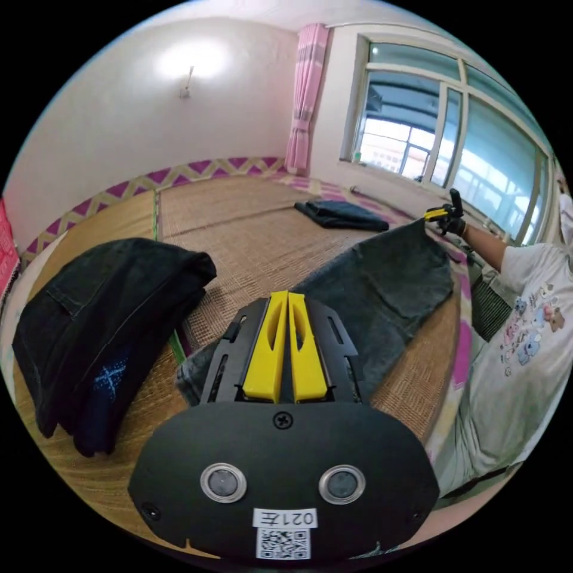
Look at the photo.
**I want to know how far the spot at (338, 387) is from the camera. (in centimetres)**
I'd estimate 6.2 cm.

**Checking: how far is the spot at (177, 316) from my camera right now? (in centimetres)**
Around 21.8 cm.

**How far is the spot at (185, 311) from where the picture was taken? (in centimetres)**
Depth: 23.3 cm.

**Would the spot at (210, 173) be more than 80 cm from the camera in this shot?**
yes

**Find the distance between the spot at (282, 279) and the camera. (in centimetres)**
I'd estimate 34.2 cm.

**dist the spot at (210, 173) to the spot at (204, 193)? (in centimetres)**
That's roughly 67.7 cm.

